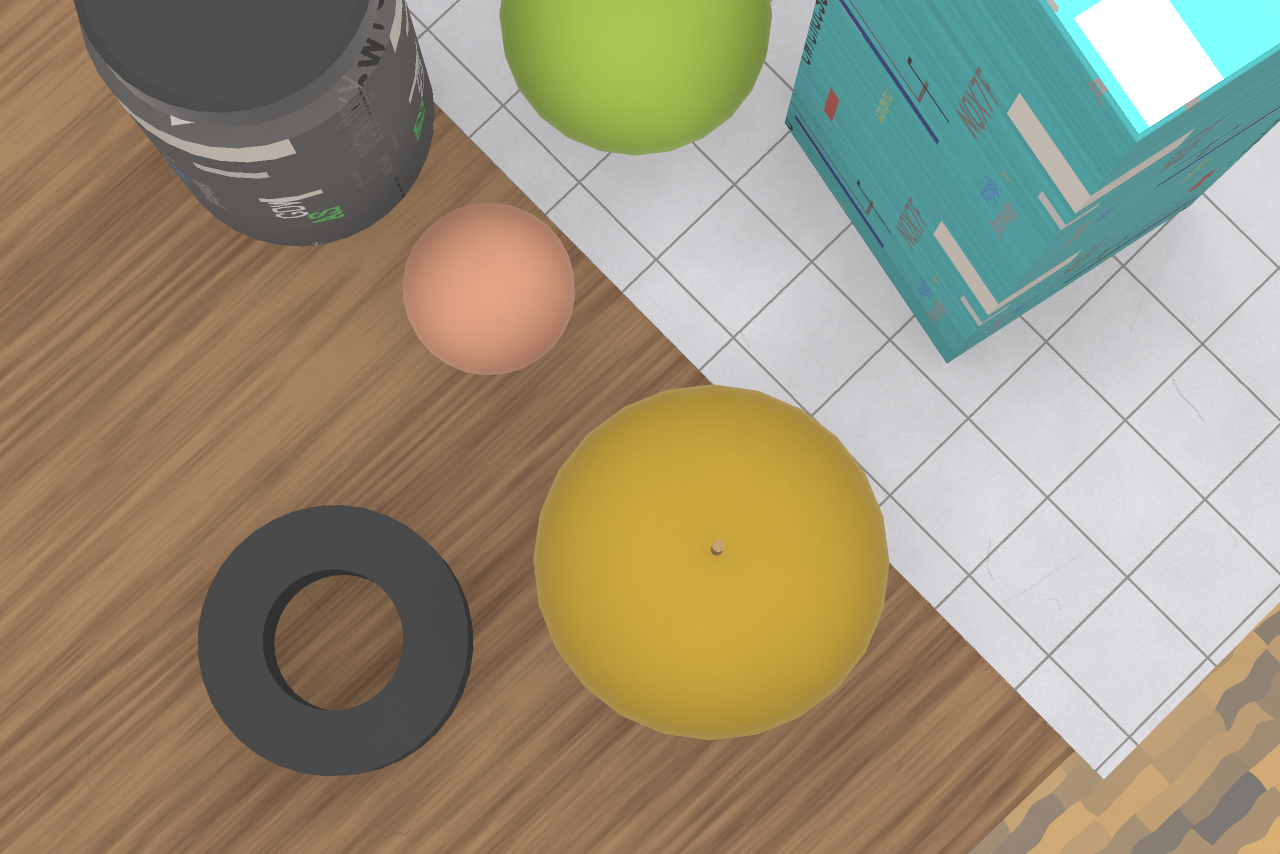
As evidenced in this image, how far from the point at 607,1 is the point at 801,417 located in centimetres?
10.1

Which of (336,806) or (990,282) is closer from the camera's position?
(990,282)

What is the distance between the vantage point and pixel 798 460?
0.52 m

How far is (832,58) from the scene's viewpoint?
0.51m

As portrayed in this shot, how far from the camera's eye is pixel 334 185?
531 mm

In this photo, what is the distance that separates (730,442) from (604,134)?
0.273 ft

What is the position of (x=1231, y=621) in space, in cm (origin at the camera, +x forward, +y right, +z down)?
(57.6, 13.9, 4.6)

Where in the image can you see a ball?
[489, 288]

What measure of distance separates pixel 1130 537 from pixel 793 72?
0.452 feet

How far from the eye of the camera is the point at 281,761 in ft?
1.81

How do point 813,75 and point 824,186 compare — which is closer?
point 813,75

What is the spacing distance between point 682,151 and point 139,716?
0.610 ft

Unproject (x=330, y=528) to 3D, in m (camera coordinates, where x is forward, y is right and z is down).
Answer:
(0.559, -0.071, 0.023)

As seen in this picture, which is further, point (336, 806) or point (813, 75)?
point (336, 806)

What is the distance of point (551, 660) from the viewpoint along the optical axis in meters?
0.57

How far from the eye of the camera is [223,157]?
0.49 m

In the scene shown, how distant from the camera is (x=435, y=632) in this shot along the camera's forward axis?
21.89 inches

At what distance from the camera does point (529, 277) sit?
548mm
